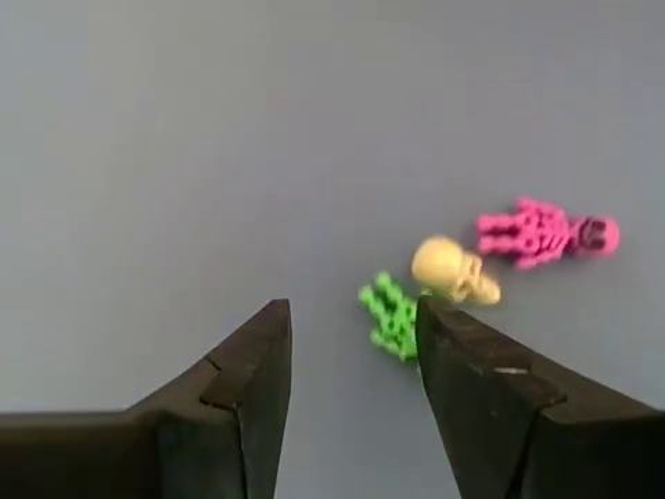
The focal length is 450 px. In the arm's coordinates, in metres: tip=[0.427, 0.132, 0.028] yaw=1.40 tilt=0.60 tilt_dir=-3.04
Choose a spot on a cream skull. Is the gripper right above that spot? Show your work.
Cream skull: pixel (453, 270)
Going straight down, the gripper lands at: (356, 331)
Gap right in the image ≈ 0.027 m
Gap up in the image ≈ 0.016 m
Image right, in the arm's axes = (cos(yaw), sin(yaw)) = (cos(1.40), sin(1.40)) = (0.170, 0.985)
Image up, in the arm's axes = (-sin(yaw), cos(yaw)) = (-0.985, 0.170)
Move = gap right · image right + gap up · image up = 0.027 · (0.170, 0.985) + 0.016 · (-0.985, 0.170) = (-0.011, 0.029) m
Target = tip + move = (0.427, 0.132) + (-0.011, 0.029) = (0.416, 0.161) m
Distance to move = √((-0.011)² + 0.029²) = 0.031 m
Lined up (within 0.02 m)? 0.031 ≥ 0.02, so no
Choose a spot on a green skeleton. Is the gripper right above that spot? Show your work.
Green skeleton: pixel (391, 318)
Going straight down, the gripper lands at: (356, 331)
Gap right in the image ≈ 0.011 m
Gap up in the image ≈ 0.004 m
Image right, in the arm's axes = (cos(yaw), sin(yaw)) = (cos(1.40), sin(1.40)) = (0.170, 0.985)
Image up, in the arm's axes = (-sin(yaw), cos(yaw)) = (-0.985, 0.170)
Move = gap right · image right + gap up · image up = 0.011 · (0.170, 0.985) + 0.004 · (-0.985, 0.170) = (-0.002, 0.012) m
Target = tip + move = (0.427, 0.132) + (-0.002, 0.012) = (0.425, 0.144) m
Distance to move = √((-0.002)² + 0.012²) = 0.012 m
Lined up (within 0.02 m)? 0.012 < 0.02, so yes
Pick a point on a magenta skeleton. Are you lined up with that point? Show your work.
Magenta skeleton: pixel (545, 232)
Going straight down, the gripper lands at: (356, 331)
Gap right in the image ≈ 0.053 m
Gap up in the image ≈ 0.026 m
Image right, in the arm's axes = (cos(yaw), sin(yaw)) = (cos(1.40), sin(1.40)) = (0.170, 0.985)
Image up, in the arm's axes = (-sin(yaw), cos(yaw)) = (-0.985, 0.170)
Move = gap right · image right + gap up · image up = 0.053 · (0.170, 0.985) + 0.026 · (-0.985, 0.170) = (-0.017, 0.057) m
Target = tip + move = (0.427, 0.132) + (-0.017, 0.057) = (0.410, 0.189) m
Distance to move = √((-0.017)² + 0.057²) = 0.059 m
Lined up (within 0.02 m)? 0.059 ≥ 0.02, so no
